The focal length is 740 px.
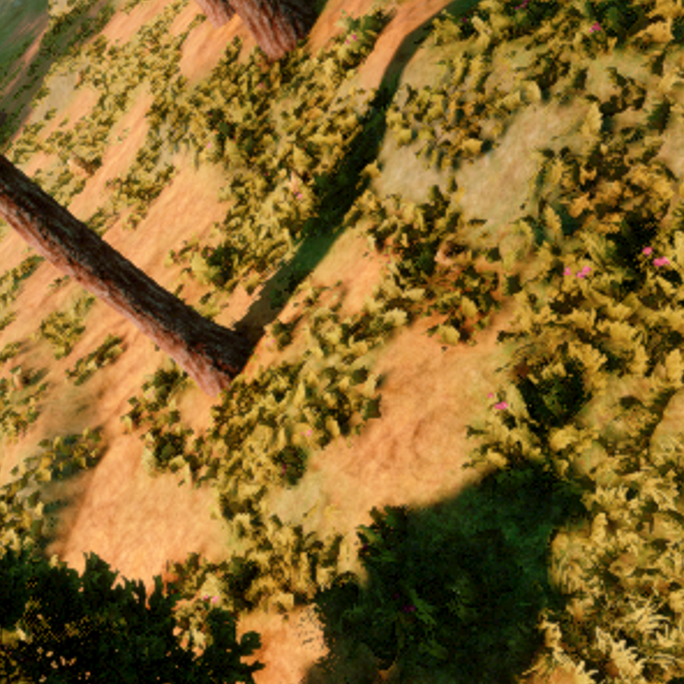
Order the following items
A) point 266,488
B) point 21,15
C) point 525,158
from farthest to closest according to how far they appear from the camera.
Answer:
1. point 21,15
2. point 266,488
3. point 525,158

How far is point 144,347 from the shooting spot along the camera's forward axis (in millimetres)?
11654

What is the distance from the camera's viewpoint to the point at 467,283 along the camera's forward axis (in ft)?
24.2

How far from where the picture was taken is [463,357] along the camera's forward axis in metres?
6.94

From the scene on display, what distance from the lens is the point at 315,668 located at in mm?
6616

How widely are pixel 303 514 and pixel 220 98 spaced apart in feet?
32.3

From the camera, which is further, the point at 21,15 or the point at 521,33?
the point at 21,15

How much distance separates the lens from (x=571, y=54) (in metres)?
7.01

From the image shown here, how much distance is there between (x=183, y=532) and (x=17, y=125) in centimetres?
2132

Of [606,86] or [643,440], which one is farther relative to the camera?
[606,86]

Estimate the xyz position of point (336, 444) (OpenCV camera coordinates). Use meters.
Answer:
(-0.10, 0.97, 7.24)

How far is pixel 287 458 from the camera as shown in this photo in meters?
7.41

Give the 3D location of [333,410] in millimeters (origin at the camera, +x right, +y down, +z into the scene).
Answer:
(-127, 673, 7629)

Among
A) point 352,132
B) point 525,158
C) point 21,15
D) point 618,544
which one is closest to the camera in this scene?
point 618,544

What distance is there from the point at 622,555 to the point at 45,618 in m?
3.94

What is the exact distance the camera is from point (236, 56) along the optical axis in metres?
14.3

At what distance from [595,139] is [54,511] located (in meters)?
8.28

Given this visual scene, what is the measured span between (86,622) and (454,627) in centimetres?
264

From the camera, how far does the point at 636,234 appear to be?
619 centimetres

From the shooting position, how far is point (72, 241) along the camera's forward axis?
7988mm

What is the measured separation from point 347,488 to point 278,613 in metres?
1.35

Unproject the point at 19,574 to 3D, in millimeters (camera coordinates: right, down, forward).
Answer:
(-2037, 1458, 4497)

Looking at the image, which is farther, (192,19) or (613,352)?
(192,19)
